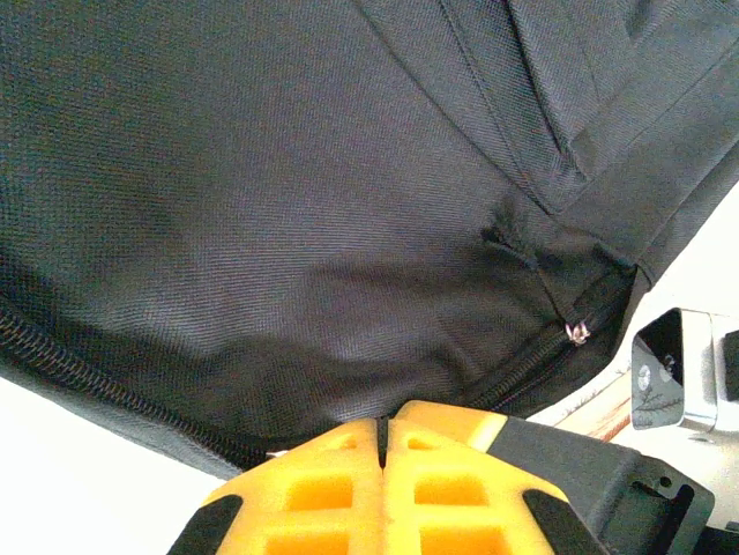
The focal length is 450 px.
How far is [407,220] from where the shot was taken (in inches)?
6.33

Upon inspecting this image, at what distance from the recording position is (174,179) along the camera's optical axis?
4.79 inches

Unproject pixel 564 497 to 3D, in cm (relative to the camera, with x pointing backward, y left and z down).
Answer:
(-6.3, -2.7, 3.1)

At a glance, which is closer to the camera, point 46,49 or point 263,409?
point 46,49

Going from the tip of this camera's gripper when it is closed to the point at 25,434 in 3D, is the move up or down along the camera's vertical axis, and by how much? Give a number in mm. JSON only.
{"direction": "down", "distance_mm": 31}

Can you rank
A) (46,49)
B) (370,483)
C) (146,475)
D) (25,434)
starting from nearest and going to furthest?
(370,483) → (46,49) → (25,434) → (146,475)

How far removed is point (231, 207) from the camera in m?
0.130

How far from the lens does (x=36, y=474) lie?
0.189m

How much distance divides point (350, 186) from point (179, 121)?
54mm

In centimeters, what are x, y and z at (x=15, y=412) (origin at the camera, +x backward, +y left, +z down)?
(-18.3, 14.7, 5.5)

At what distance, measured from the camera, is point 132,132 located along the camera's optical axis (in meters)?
0.115

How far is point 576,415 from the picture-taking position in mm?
326

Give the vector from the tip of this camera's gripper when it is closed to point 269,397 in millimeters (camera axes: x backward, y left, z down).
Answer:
(-50, 35, 4)

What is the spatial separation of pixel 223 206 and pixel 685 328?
165 millimetres

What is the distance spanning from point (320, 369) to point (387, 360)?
2.5cm

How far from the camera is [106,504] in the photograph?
0.665 ft

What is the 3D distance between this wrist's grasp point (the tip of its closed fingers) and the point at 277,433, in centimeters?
6.2

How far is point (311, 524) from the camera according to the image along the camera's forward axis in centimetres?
5.9

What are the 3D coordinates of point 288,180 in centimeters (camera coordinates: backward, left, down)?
(-13.8, 2.6, -3.0)

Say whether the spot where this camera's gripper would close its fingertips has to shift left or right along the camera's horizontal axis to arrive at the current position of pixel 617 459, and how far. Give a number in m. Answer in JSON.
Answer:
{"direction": "right", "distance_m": 0.066}

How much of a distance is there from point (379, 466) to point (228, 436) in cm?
8.1

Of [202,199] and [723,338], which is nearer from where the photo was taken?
[202,199]

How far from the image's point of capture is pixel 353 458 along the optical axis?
7.4 cm

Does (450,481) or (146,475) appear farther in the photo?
(146,475)

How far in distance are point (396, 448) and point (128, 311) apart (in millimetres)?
84

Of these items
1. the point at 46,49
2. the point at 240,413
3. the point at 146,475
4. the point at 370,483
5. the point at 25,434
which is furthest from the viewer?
the point at 146,475
